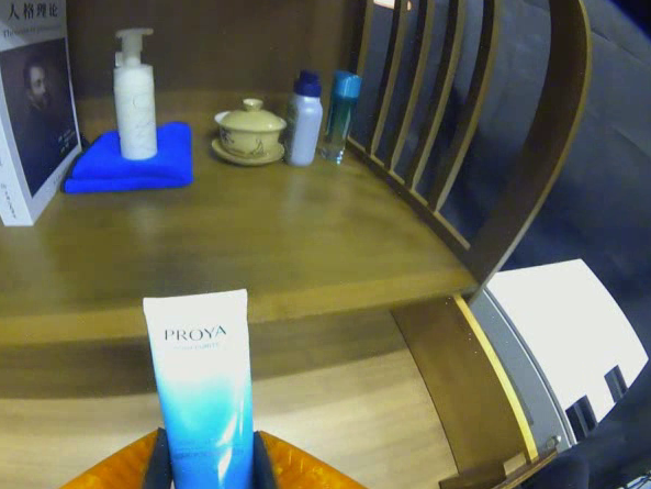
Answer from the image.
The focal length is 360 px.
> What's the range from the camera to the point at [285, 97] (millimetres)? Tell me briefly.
The point at [285, 97] lies at roughly 488 mm from the camera.
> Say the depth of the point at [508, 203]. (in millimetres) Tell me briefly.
The range from the camera to the point at [508, 203] is 295 mm.
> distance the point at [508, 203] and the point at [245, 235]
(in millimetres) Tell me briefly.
A string stretched from the point at [508, 203] to the point at [245, 235] would measure 243 mm.
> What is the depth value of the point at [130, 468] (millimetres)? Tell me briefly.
Seen from the camera, the point at [130, 468] lies at a depth of 83 mm.
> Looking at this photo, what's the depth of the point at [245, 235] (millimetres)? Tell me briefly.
The point at [245, 235] is at a depth of 309 mm.
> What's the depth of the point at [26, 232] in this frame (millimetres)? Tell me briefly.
The range from the camera to the point at [26, 232] is 242 mm.
